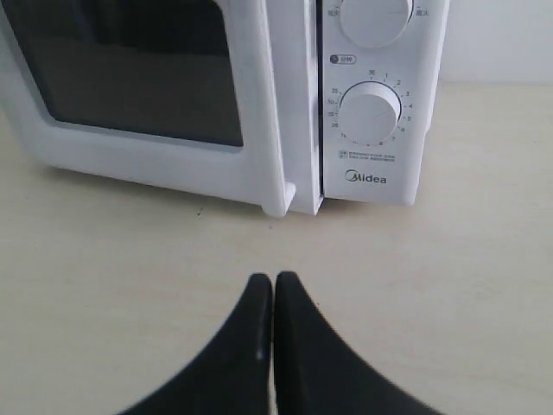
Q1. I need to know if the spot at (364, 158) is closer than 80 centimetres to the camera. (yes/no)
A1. yes

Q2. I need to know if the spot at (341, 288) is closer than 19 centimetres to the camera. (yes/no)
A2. no

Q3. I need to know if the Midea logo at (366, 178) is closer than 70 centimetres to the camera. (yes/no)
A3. yes

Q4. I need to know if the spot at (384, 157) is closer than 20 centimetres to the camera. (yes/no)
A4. no

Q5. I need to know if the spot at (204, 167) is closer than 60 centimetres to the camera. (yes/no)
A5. yes

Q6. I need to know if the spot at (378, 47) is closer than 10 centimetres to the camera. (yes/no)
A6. no

